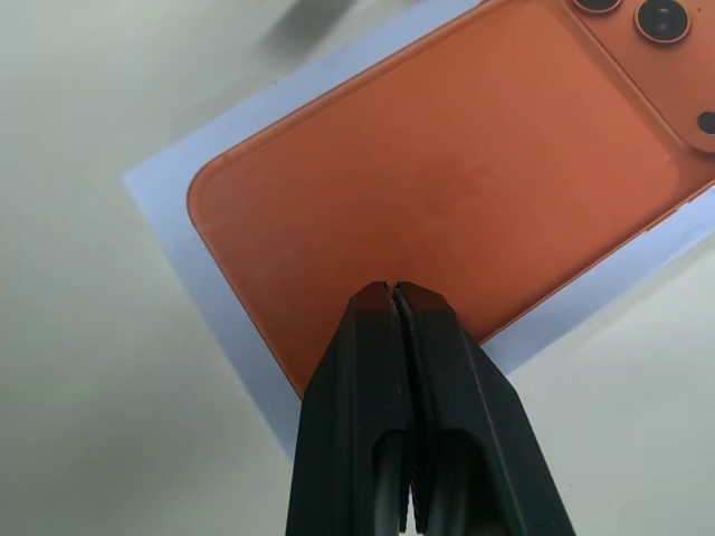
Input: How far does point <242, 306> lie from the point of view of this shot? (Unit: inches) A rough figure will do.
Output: 4 in
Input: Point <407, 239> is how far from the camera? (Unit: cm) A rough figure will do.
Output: 10 cm
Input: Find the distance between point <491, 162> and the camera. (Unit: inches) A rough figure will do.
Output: 4 in
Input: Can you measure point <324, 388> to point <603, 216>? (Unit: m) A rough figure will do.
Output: 0.08 m
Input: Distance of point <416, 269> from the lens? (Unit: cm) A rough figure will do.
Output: 10 cm
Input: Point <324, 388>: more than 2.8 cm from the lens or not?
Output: Yep
